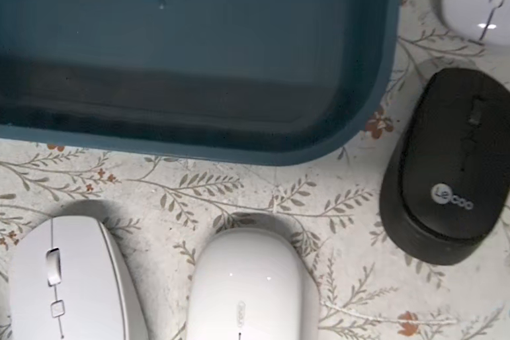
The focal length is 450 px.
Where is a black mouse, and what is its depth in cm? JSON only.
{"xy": [451, 169], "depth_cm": 22.2}
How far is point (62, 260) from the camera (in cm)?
22.4
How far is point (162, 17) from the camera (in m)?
0.252
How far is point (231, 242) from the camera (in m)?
0.232
